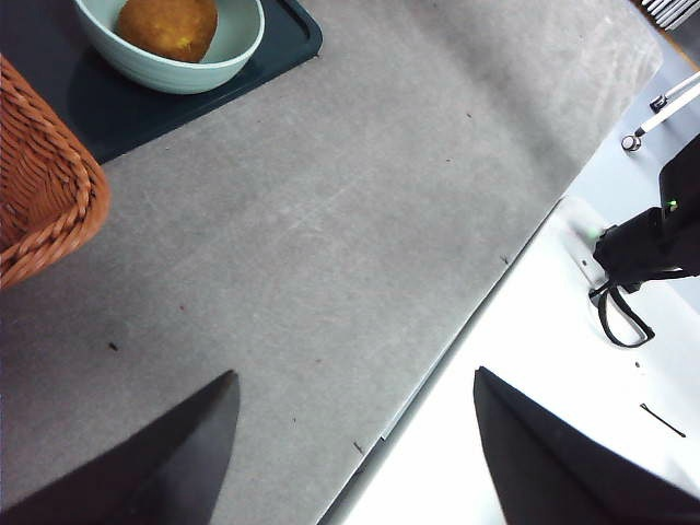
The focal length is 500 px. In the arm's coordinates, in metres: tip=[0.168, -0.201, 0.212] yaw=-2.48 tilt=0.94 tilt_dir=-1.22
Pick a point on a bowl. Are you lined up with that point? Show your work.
Bowl: pixel (242, 16)
Where the gripper would land if lowered vertically: (226, 476)
Error right in the image ≈ -0.038 m (measured parallel to the ground, though from here the point appears right of the landing spot)
Error up in the image ≈ 0.298 m
Image right, in the arm's axes = (cos(yaw), sin(yaw)) = (cos(-2.48), sin(-2.48)) = (-0.789, -0.614)
Image up, in the arm's axes = (-sin(yaw), cos(yaw)) = (0.614, -0.789)
Move = error right × image right + error up × image up = -0.038 × (-0.789, -0.614) + 0.298 × (0.614, -0.789) = (0.213, -0.212) m
Target = tip + move = (0.168, -0.201) + (0.213, -0.212) = (0.381, -0.413) m
Distance to move = √(0.213² + (-0.212)²) = 0.301 m
Lined up (within 0.02 m)? 0.301 ≥ 0.02, so no
